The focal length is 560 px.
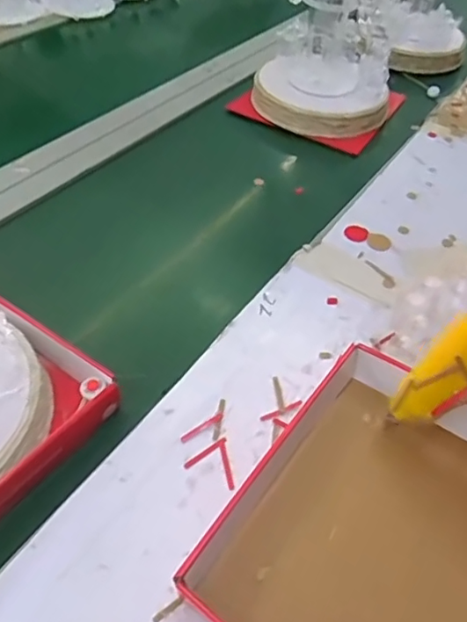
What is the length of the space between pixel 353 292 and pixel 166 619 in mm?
344

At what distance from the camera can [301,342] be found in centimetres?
54.1

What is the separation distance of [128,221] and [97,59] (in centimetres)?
60.7

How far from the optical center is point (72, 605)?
15.52 inches

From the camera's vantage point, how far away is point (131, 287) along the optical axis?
0.768 m

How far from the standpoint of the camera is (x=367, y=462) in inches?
17.67

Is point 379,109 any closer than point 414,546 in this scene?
No

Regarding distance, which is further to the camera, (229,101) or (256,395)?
(229,101)

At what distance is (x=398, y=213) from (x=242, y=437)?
0.364 metres

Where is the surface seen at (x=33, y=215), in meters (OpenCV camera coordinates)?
(-0.243, -0.121, 0.725)

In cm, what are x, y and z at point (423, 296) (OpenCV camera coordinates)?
(20.8, -1.7, 58.6)

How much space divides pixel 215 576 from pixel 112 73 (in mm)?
1100

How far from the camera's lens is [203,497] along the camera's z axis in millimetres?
444

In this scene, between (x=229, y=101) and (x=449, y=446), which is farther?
(x=229, y=101)

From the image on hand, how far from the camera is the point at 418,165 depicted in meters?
0.751

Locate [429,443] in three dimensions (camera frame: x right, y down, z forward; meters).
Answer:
(0.165, 0.110, 0.457)

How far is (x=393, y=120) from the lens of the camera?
2.977 ft

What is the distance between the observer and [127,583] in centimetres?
40.3

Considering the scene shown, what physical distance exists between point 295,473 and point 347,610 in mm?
100

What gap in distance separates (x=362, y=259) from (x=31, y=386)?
36.1 centimetres

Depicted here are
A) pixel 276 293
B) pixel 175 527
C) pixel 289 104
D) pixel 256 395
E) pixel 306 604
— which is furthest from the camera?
pixel 289 104

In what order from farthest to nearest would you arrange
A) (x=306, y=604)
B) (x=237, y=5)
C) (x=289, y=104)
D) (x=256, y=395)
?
1. (x=237, y=5)
2. (x=289, y=104)
3. (x=256, y=395)
4. (x=306, y=604)

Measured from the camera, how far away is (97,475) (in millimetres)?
452
